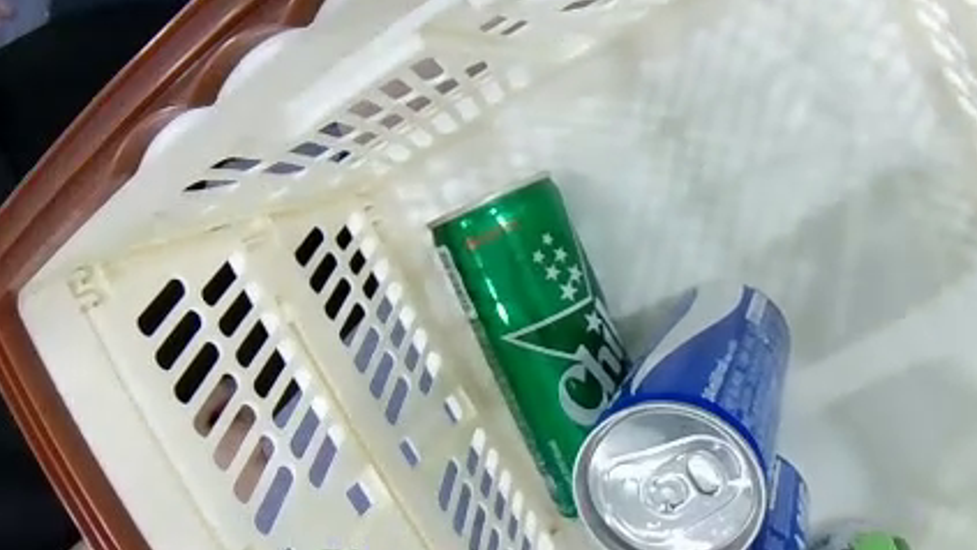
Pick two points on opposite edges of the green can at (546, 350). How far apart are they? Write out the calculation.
Real span ~ 4.7 cm
Opposite edges: (495, 373), (610, 324)
Span in the image = sqrt((610 - 495)**2 + (373 - 324)**2) = 125 px
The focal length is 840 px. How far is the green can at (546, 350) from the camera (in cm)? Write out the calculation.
Depth = focal length * real span / span in the image = 840 * 4.7 / 125 = 31.6 cm
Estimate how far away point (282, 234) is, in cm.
28.8
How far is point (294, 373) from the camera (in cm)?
27.2
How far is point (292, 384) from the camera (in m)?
0.267
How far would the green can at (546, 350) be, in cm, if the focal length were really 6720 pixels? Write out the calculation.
Depth = focal length * real span / span in the image = 6720 * 4.7 / 125 = 252.7 cm
